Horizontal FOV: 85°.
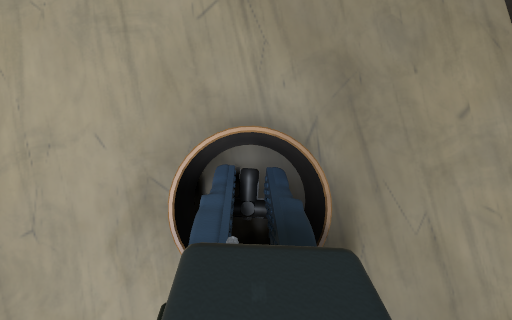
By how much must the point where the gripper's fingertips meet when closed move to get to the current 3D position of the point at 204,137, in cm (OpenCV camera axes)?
(-2.9, -2.5, 0.8)

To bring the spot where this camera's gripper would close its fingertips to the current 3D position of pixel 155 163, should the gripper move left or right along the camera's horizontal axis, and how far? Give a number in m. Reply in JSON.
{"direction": "left", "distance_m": 0.059}

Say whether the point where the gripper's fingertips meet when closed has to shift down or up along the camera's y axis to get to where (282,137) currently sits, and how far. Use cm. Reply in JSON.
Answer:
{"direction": "up", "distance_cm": 2.2}

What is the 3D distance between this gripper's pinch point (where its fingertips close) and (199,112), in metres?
0.053

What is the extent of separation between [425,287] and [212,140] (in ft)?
0.522

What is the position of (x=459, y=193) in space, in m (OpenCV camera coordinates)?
(0.130, 0.021, 0.178)

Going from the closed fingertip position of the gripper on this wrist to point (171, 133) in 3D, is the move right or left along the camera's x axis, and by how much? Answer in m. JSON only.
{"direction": "left", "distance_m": 0.050}

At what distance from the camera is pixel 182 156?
0.575ft

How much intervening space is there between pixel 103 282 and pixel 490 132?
10.28 inches

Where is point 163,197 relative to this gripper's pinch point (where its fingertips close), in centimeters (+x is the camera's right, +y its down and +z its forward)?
(-5.4, 1.2, 0.5)

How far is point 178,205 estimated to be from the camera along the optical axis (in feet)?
0.439

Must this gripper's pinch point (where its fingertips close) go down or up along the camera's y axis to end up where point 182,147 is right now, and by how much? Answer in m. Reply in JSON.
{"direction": "up", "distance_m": 0.019}

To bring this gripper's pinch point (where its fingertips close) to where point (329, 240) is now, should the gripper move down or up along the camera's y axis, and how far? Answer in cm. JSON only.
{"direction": "down", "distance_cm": 3.9}

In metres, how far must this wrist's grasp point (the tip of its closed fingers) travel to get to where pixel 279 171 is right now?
0.020

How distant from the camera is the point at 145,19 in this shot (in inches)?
7.13

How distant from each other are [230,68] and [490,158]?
0.582ft

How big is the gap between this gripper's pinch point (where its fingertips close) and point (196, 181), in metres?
0.033

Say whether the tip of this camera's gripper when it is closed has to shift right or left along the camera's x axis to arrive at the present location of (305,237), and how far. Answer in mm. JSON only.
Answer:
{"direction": "right", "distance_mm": 22}

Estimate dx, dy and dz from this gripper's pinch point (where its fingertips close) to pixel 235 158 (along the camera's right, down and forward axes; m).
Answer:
(-0.009, -0.012, 0.008)

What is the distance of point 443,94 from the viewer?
0.182 meters
